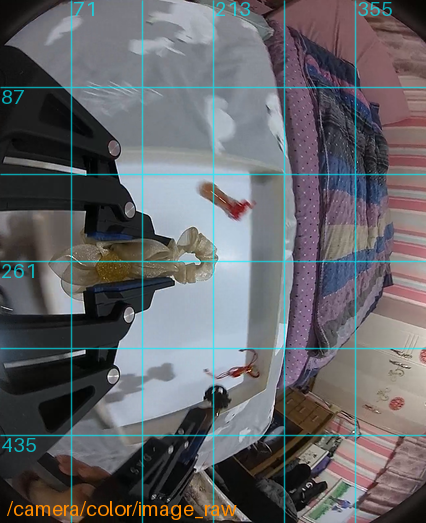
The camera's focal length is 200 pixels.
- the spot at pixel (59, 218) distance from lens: 5 inches
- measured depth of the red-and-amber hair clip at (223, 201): 8 inches
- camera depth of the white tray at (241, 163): 7 inches
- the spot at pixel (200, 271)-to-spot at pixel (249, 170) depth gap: 4 inches
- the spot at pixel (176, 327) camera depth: 8 inches
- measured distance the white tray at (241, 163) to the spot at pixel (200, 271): 5 inches
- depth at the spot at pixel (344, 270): 35 inches
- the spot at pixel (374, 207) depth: 40 inches
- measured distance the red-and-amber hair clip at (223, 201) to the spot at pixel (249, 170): 2 inches
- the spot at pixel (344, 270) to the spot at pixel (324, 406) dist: 87 inches
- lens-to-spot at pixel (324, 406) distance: 73 inches
